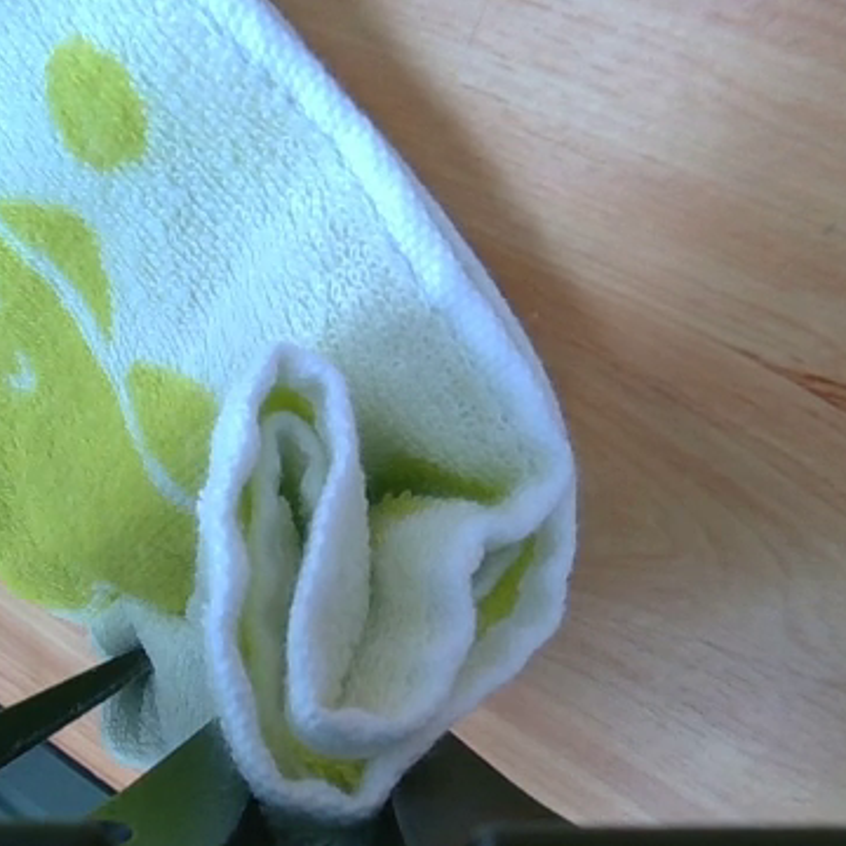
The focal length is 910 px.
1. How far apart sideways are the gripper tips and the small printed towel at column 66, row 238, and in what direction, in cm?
left: 3.7 centimeters
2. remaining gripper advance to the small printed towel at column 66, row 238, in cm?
around 3.3 centimeters
